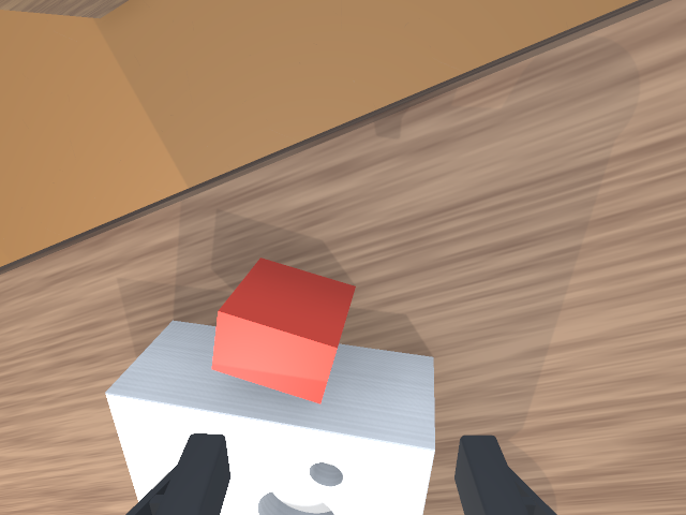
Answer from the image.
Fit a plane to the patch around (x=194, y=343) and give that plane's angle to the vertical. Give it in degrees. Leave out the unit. 0
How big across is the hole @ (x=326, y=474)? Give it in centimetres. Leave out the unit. 1.6
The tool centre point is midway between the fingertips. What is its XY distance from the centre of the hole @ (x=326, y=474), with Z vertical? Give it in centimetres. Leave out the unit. 8.6
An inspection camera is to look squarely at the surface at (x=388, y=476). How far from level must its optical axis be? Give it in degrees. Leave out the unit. 90
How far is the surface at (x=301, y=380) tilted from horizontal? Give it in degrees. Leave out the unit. 0
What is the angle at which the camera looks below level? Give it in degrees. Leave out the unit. 62
